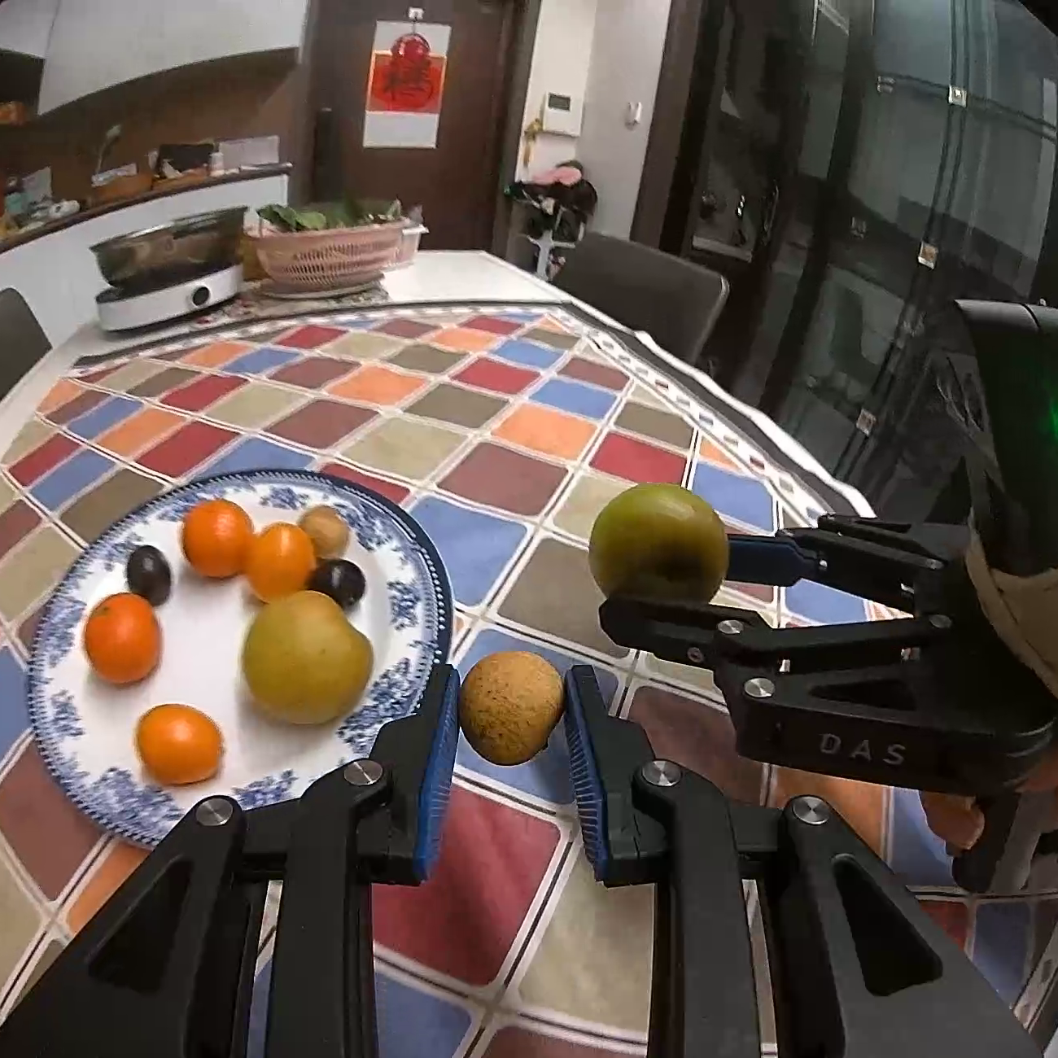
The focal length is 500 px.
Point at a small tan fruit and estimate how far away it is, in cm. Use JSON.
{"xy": [513, 711], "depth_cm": 10.3}
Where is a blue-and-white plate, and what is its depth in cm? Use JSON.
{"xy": [428, 563], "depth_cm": 23.5}
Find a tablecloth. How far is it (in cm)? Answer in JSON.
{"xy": [484, 456], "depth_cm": 33.8}
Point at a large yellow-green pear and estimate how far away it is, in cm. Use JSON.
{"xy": [304, 659], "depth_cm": 15.6}
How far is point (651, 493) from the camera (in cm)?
16.5
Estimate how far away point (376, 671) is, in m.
0.196
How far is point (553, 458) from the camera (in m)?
0.347
